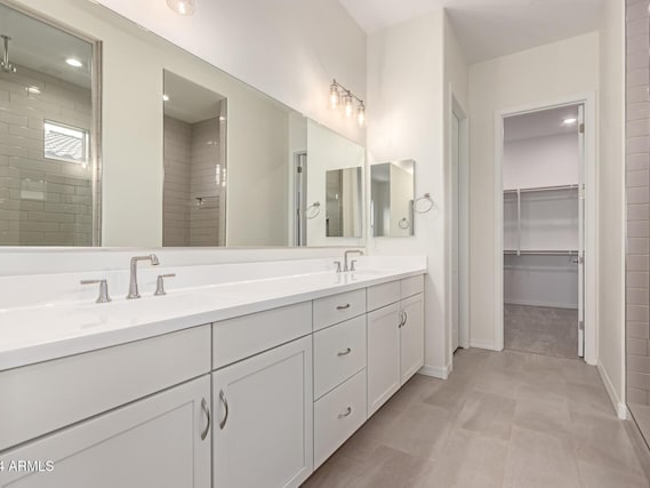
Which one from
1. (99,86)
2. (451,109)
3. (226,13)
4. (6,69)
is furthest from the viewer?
(451,109)

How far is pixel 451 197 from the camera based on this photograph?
9.29 ft

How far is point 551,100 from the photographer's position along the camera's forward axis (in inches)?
119

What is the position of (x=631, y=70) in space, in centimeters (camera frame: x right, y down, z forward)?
(174, -98, 185)

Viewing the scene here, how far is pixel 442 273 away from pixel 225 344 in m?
1.96

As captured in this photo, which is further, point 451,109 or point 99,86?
point 451,109

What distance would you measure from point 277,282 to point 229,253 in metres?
0.31

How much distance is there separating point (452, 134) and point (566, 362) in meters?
2.21

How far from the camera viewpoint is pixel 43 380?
2.19 ft

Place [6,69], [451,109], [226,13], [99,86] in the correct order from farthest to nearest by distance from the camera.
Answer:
[451,109] > [226,13] > [99,86] > [6,69]

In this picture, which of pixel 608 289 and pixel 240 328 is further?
pixel 608 289

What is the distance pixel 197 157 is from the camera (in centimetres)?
159

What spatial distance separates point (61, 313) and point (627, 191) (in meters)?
2.66

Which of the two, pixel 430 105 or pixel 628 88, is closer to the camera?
pixel 628 88

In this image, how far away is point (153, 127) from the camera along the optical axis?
1.42 meters

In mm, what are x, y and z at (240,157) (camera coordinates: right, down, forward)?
(-443, -460, 1813)

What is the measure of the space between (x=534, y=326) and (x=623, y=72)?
3.02m

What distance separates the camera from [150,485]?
84 centimetres

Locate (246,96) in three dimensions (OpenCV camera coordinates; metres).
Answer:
(-0.42, -0.79, 1.83)

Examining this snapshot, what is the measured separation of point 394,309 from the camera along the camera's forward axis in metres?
2.10

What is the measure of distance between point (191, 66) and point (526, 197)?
5.27 m

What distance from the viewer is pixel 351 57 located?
2.76 metres

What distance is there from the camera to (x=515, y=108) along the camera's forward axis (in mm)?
3166
